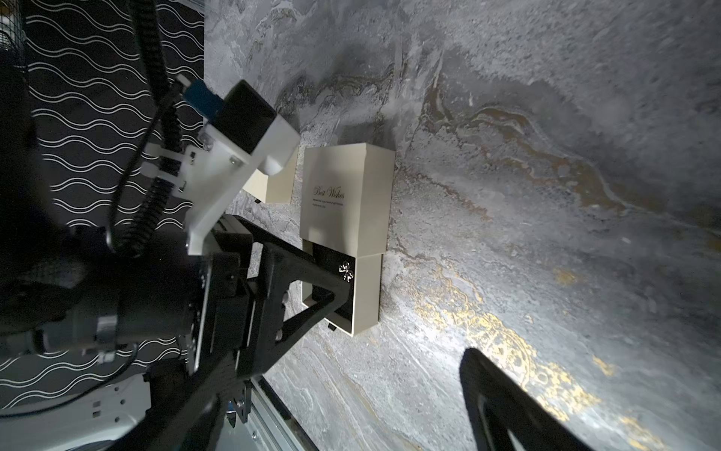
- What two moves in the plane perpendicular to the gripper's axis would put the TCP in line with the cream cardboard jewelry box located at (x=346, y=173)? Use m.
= 0.004 left, 0.032 up
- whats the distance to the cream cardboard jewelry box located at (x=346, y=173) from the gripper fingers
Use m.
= 0.130
